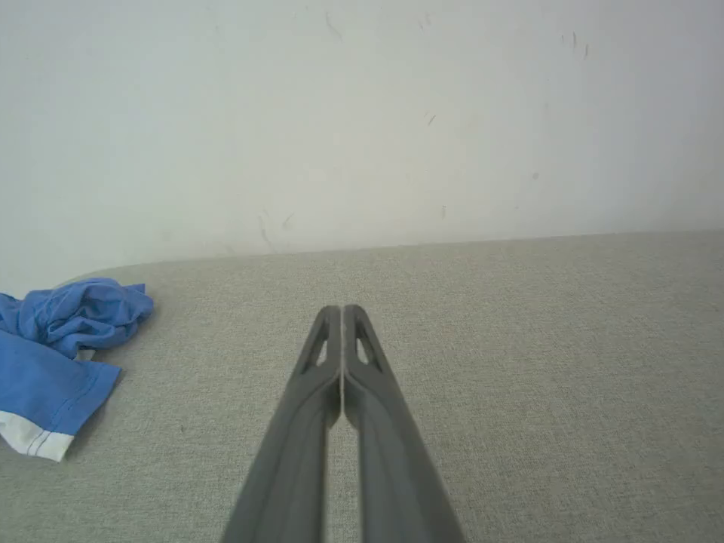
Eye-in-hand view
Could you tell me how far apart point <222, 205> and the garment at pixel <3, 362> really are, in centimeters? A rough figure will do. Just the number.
33

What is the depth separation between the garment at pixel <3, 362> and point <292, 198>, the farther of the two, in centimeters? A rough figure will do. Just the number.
28

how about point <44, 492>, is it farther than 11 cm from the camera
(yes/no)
yes

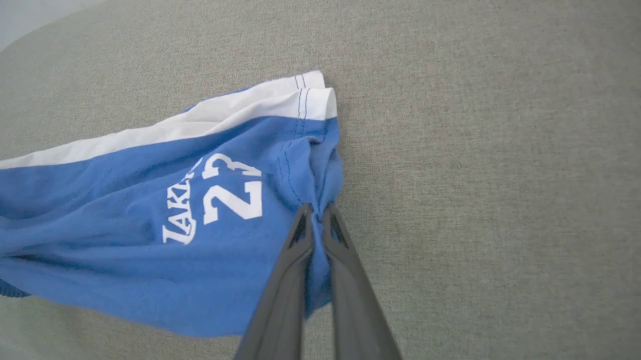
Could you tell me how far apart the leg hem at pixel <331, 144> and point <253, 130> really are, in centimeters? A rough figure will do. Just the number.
5

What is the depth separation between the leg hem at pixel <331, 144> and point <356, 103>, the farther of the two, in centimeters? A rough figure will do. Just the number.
3

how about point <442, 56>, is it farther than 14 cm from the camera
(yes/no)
yes

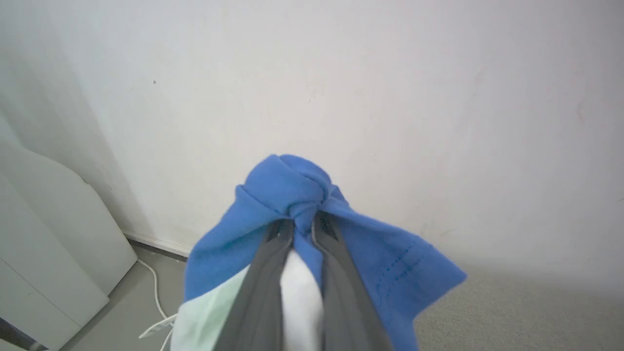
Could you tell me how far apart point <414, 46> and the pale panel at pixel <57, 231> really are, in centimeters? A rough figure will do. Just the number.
83

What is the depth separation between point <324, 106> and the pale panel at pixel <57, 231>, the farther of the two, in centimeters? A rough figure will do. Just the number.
17

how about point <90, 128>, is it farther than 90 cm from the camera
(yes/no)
no

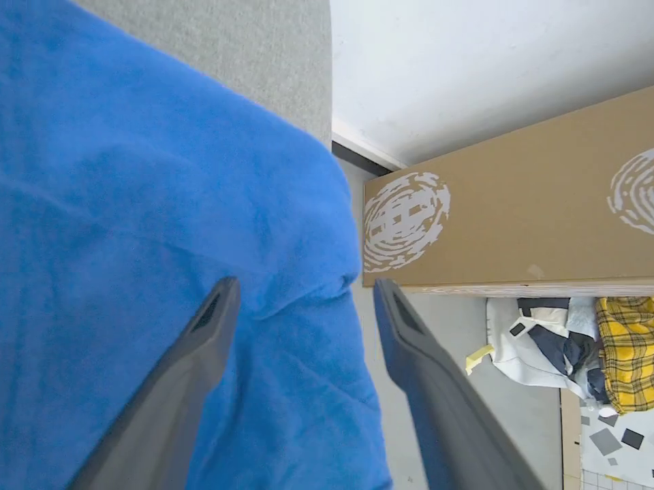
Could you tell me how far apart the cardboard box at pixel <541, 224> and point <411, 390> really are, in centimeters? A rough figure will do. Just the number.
51

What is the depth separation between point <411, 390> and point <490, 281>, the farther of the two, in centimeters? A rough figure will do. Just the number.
45

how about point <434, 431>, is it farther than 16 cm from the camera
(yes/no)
no

